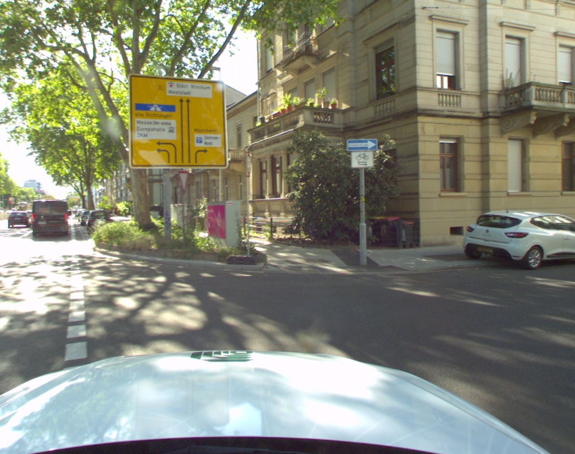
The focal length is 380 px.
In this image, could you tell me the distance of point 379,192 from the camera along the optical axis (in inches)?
523

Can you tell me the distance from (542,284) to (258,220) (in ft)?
41.8

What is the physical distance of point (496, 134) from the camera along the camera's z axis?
15699mm

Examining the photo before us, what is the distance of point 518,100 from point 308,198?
28.1 ft

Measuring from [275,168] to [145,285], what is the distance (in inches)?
495

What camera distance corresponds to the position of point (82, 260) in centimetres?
1065

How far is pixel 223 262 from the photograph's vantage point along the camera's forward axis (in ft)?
33.8

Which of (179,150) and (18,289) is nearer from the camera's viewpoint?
(18,289)

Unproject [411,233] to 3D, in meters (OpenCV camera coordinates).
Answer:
(4.13, 0.19, 14.31)

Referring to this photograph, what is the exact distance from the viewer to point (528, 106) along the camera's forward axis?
1482cm

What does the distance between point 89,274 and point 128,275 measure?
1.03 m

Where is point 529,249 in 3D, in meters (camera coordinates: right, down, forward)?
(5.91, 0.54, 10.96)

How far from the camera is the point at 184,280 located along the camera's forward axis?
7862 millimetres

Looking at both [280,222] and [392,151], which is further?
[280,222]

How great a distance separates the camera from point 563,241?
11.6 m

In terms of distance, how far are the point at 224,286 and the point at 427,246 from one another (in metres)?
9.29

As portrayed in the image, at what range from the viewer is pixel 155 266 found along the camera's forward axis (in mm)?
9676

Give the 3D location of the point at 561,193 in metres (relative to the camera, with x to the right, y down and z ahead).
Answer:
(10.70, -1.40, 17.56)

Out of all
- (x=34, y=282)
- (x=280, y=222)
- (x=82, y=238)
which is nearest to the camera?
(x=34, y=282)

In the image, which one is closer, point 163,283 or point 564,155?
point 163,283

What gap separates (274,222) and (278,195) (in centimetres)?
137

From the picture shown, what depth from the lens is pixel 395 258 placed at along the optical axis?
12.0 meters

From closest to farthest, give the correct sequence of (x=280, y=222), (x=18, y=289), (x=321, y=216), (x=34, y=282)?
(x=18, y=289) → (x=34, y=282) → (x=321, y=216) → (x=280, y=222)
